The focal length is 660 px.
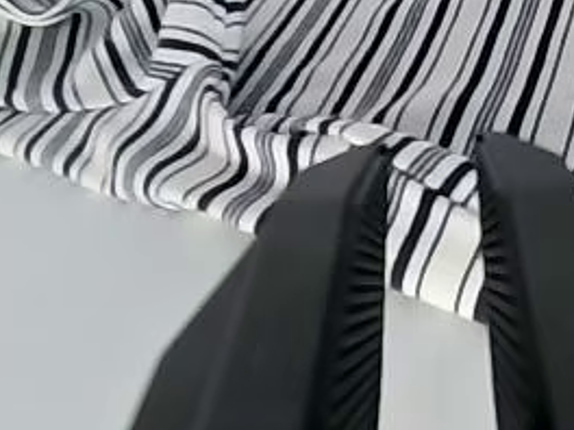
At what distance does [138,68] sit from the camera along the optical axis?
9.11 inches

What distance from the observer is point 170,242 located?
0.191 meters

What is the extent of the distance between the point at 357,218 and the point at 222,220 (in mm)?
116

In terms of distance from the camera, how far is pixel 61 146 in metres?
0.223

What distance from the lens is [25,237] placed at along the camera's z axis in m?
0.207

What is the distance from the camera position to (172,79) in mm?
210

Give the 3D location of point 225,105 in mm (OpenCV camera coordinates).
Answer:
(-18, -33, 201)

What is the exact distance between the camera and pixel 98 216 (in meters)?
0.205

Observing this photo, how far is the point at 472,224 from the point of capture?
0.148 m

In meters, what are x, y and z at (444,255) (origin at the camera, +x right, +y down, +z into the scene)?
(0.037, 0.009, 0.151)

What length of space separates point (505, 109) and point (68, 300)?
0.429 feet

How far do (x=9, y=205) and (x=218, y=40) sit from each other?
0.081m

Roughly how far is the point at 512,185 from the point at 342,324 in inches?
1.08

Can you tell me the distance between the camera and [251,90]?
215mm

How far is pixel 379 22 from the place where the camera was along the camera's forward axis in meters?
0.221

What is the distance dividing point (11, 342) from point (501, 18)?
17.1 cm

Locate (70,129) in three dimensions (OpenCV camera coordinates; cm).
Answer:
(-6.9, -2.9, 22.5)

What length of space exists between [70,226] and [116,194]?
0.015m
